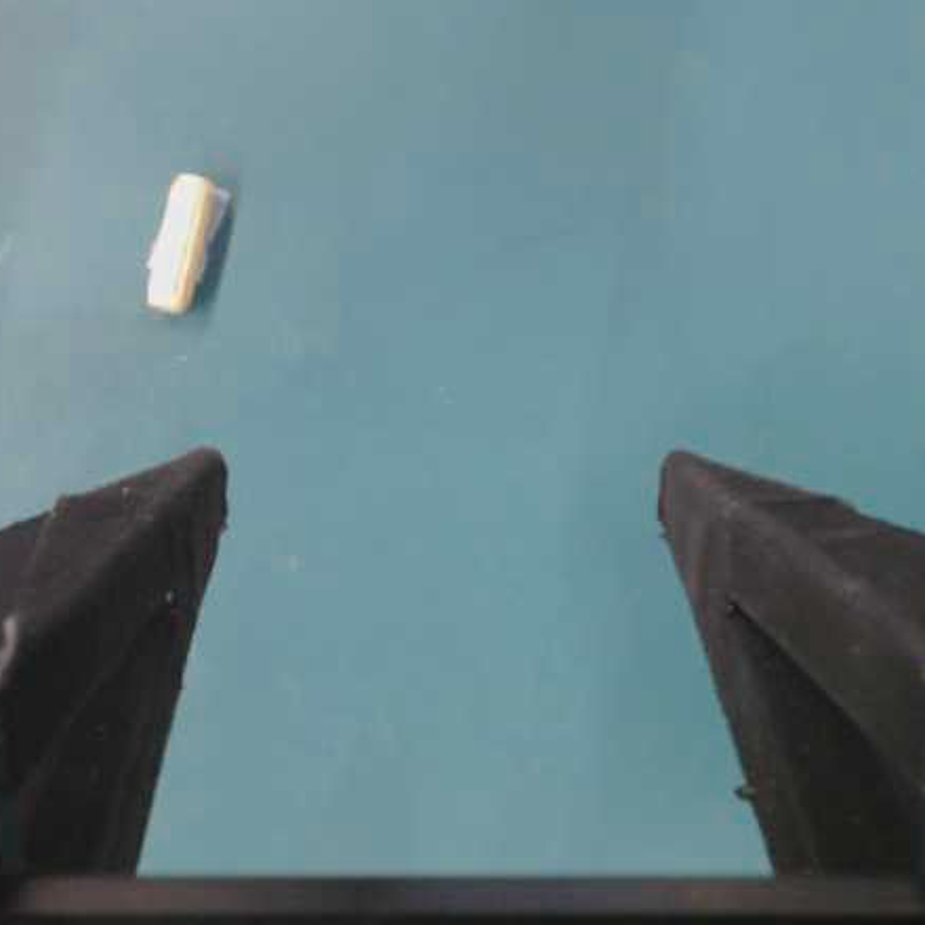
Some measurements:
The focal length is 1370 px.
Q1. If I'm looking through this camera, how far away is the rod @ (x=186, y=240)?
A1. 23.6 centimetres

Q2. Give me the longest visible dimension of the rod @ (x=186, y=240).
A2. 2.5 centimetres

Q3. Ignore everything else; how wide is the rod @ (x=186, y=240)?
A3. 1.3 centimetres

